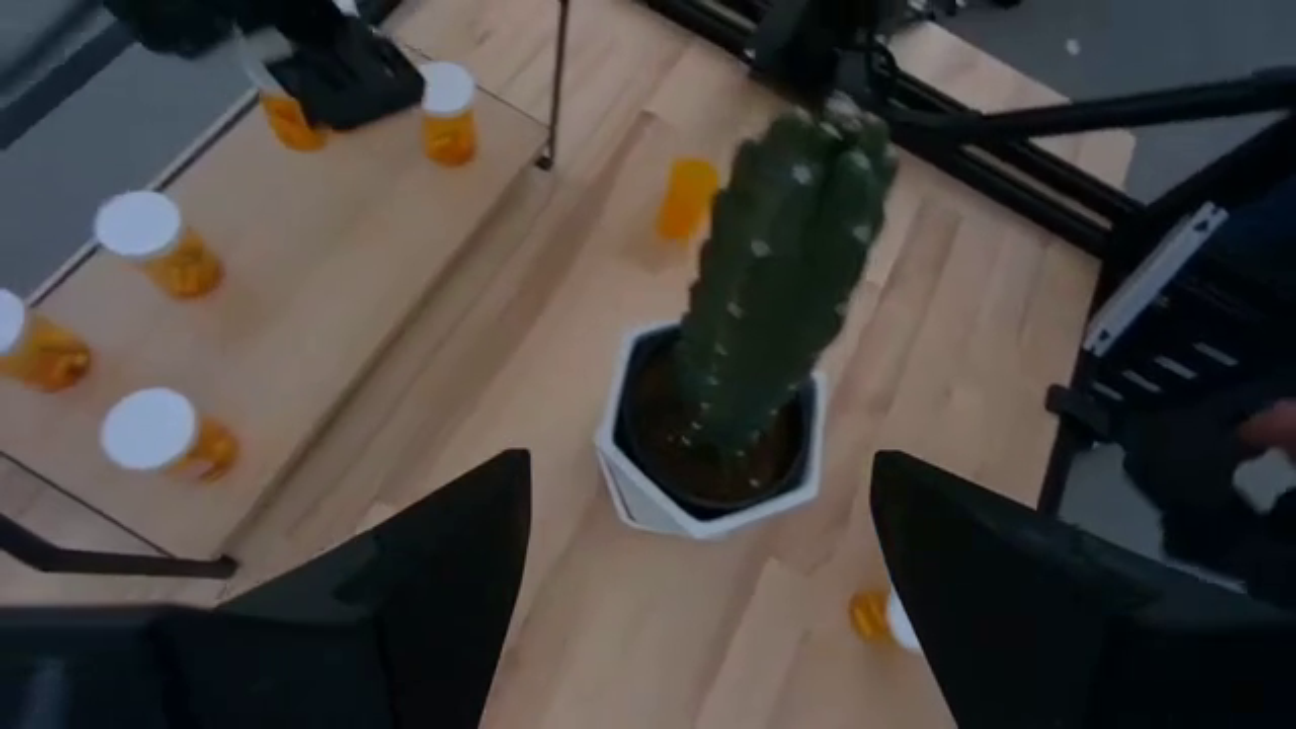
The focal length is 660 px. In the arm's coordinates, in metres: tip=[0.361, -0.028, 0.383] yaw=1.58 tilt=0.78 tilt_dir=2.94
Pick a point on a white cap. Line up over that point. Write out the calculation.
White cap: pixel (136, 219)
Where the gripper would land: (555, 611)
Offset right in the image ≈ -0.271 m
Offset up in the image ≈ 0.211 m
Image right, in the arm's axes = (cos(yaw), sin(yaw)) = (cos(1.58), sin(1.58)) = (-0.009, 1.000)
Image up, in the arm's axes = (-sin(yaw), cos(yaw)) = (-1.000, -0.009)
Move = offset right · image right + offset up · image up = -0.271 · (-0.009, 1.000) + 0.211 · (-1.000, -0.009) = (-0.209, -0.273) m
Target = tip + move = (0.361, -0.028) + (-0.209, -0.273) = (0.152, -0.301) m
Distance to move = √((-0.209)² + (-0.273)²) = 0.344 m
Lined up already (within 0.02 m)? 0.344 ≥ 0.02, so no
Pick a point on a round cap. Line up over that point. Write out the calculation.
Round cap: pixel (150, 424)
Where the gripper would land: (555, 611)
Offset right in the image ≈ -0.231 m
Offset up in the image ≈ 0.086 m
Image right, in the arm's axes = (cos(yaw), sin(yaw)) = (cos(1.58), sin(1.58)) = (-0.009, 1.000)
Image up, in the arm's axes = (-sin(yaw), cos(yaw)) = (-1.000, -0.009)
Move = offset right · image right + offset up · image up = -0.231 · (-0.009, 1.000) + 0.086 · (-1.000, -0.009) = (-0.084, -0.232) m
Target = tip + move = (0.361, -0.028) + (-0.084, -0.232) = (0.277, -0.260) m
Distance to move = √((-0.084)² + (-0.232)²) = 0.247 m
Lined up already (within 0.02 m)? 0.247 ≥ 0.02, so no
